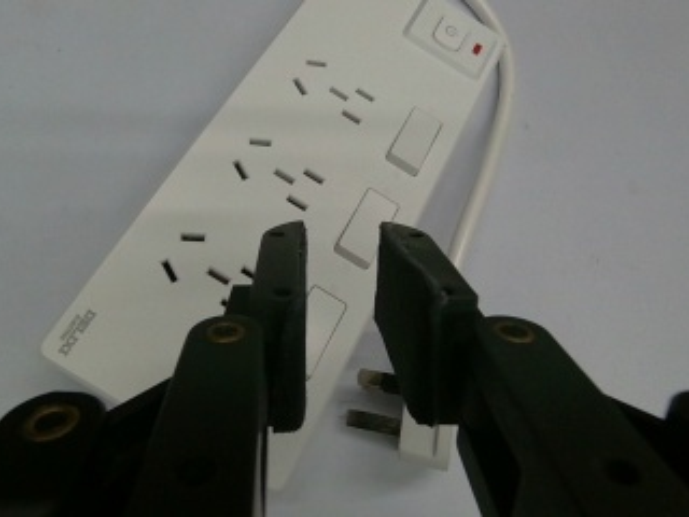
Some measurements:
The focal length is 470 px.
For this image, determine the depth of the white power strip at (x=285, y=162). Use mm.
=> 168
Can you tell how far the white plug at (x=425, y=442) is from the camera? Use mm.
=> 146
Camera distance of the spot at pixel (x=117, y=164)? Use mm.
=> 175
